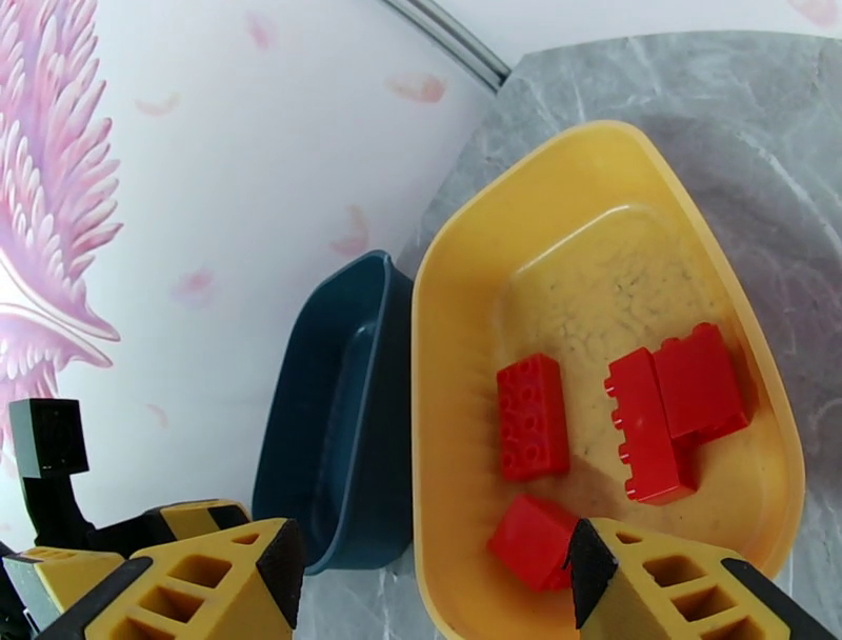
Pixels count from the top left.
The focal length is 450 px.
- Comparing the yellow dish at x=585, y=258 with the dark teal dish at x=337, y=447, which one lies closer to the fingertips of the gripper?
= yellow dish
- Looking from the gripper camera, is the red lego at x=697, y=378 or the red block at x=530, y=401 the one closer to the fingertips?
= red lego
